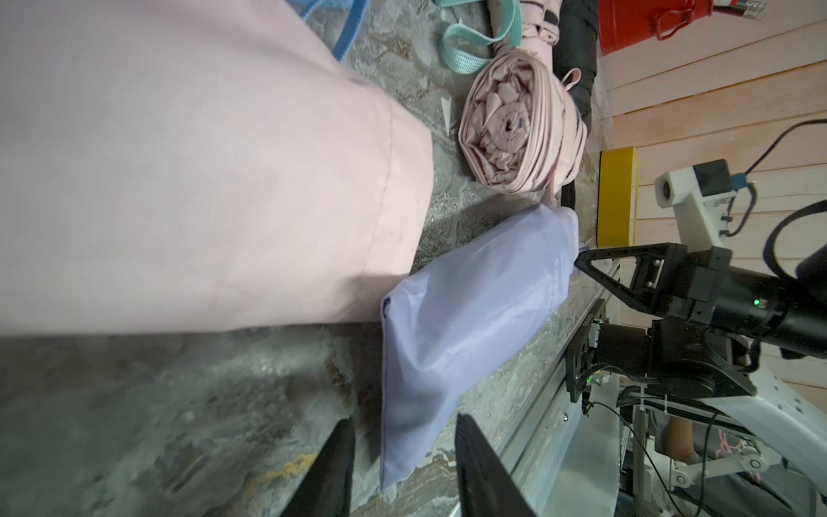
The fabric near (216, 176) - right of the hand or not?

no

